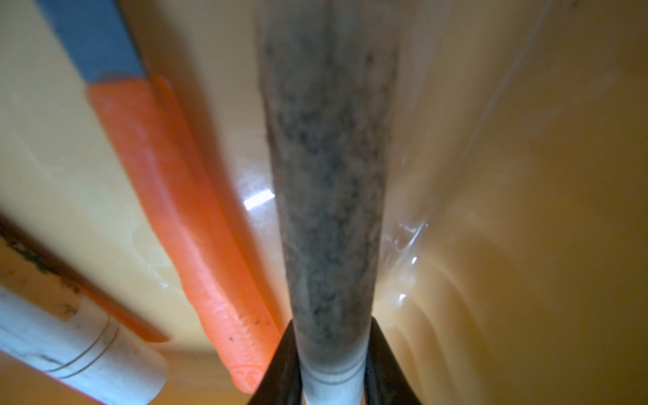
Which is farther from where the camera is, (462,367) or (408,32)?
(462,367)

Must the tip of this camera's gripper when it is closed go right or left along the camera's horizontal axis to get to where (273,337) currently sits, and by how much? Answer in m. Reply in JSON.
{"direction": "left", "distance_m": 0.026}

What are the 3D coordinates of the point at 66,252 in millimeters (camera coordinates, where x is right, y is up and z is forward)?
(-97, -18, 84)

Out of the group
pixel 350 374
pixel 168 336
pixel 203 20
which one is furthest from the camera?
pixel 168 336

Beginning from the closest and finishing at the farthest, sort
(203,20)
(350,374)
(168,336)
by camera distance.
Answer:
1. (203,20)
2. (350,374)
3. (168,336)

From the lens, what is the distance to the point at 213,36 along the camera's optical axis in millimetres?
47

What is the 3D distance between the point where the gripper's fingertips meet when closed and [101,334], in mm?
97

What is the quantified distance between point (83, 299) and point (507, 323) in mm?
152

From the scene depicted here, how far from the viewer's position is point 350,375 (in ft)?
0.22

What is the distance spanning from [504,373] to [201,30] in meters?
0.11

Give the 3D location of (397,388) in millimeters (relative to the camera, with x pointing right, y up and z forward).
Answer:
(18, -47, 61)

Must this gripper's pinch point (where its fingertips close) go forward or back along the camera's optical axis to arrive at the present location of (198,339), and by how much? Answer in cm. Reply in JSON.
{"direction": "forward", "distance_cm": 3.4}

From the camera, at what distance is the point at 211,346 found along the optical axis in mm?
136

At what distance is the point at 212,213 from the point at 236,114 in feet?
0.08

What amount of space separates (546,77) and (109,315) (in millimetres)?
172

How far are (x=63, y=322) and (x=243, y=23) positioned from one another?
4.62 inches

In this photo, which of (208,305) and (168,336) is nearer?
(208,305)

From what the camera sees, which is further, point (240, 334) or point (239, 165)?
point (240, 334)

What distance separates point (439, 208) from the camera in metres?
0.07

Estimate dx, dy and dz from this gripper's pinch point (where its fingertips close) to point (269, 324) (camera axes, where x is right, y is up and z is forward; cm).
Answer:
(-2.6, 0.2, 0.0)

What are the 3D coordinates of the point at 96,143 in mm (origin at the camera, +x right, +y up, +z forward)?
(-61, 14, 59)

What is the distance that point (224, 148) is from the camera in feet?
0.20

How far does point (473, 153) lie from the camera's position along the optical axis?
0.202 ft

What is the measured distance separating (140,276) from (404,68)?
4.67 inches

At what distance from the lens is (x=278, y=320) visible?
115 millimetres

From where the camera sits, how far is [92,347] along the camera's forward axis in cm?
9.3

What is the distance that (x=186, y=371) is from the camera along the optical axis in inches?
5.63
